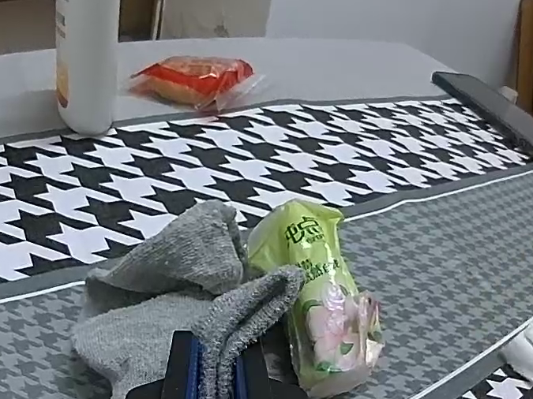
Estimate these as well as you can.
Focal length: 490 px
The vertical direction in the picture that takes the dark phone to the green snack packet at x=317, y=294 is down.
versus the red snack packet at x=195, y=77, the green snack packet at x=317, y=294 in camera depth: closer
To be in the horizontal centre of the wrist-camera image, the dark phone would need to be nudged to the left.
Moving the green snack packet at x=317, y=294 over to the dark phone requires a horizontal shift in the frame to the right.
The red snack packet at x=195, y=77 lies, in relation to the dark phone, on the left side of it in the image.
In the frame, the dark phone relative to the crumpled grey cloth at x=187, y=294 is on the right.
Toward the crumpled grey cloth at x=187, y=294, the red snack packet at x=195, y=77 must move in the image in this vertical direction: down.
